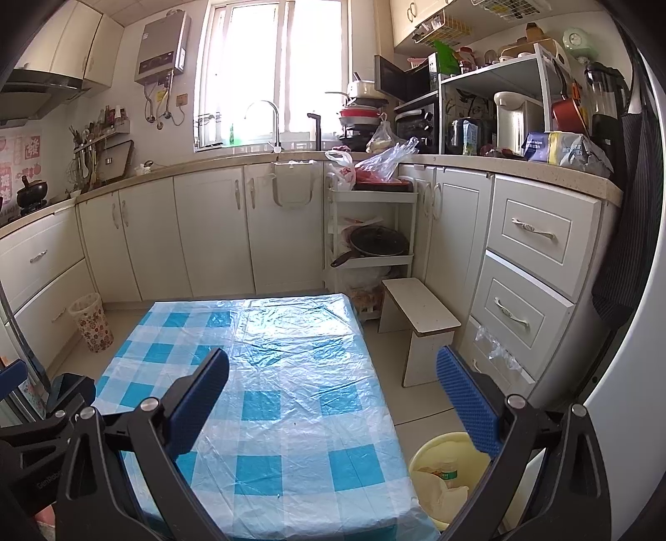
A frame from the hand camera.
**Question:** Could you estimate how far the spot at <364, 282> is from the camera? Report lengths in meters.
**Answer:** About 1.173 m.

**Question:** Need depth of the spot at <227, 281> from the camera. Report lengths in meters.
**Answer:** About 1.270 m.

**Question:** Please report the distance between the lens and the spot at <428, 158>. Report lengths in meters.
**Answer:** About 0.880 m.

